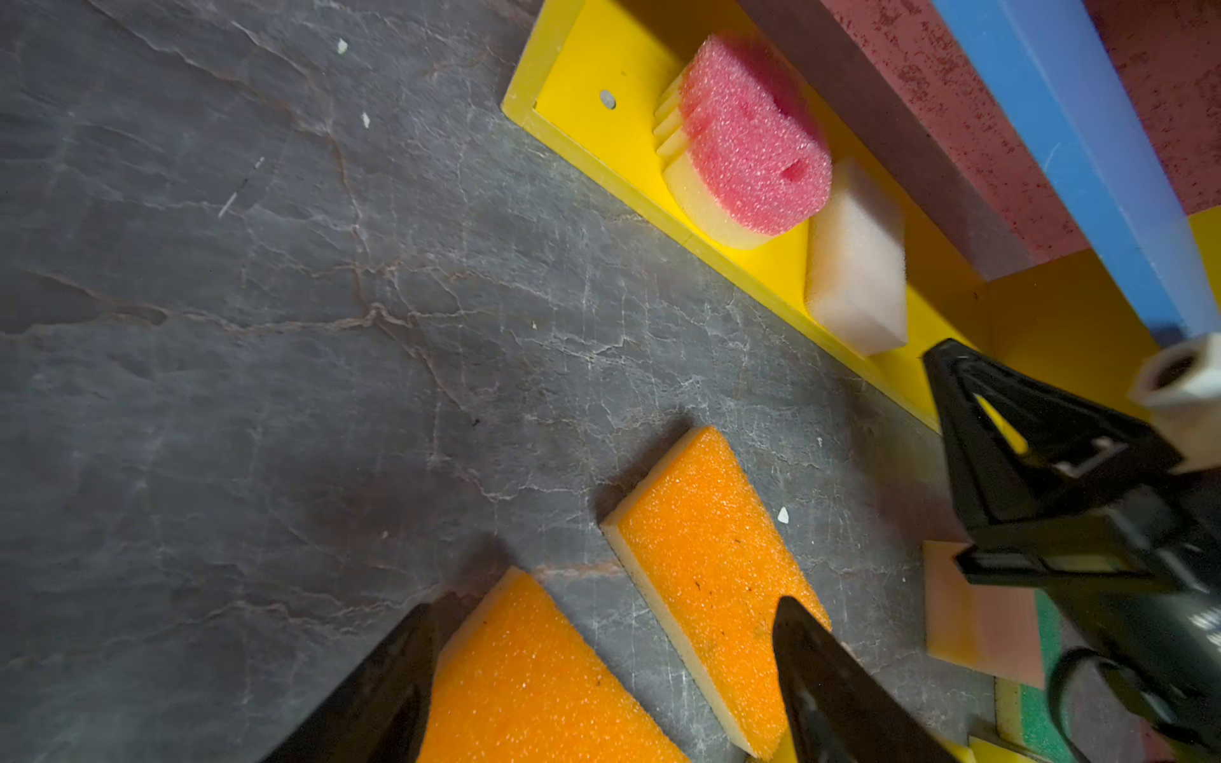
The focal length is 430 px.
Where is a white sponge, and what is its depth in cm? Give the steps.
Pixel: (854, 271)
Edge pixels: (851, 159), (857, 352)
Apparent span = sqrt((857 - 851)^2 + (352 - 159)^2) = 193 px
True span: about 12.2 cm
Depth = focal length * true span / apparent span = 430 * 12.2 / 193 = 27.2 cm
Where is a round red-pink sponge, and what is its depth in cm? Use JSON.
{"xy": [760, 154], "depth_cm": 21.2}
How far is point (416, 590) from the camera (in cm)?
14.3
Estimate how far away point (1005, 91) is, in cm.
13.8
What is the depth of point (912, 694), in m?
0.27
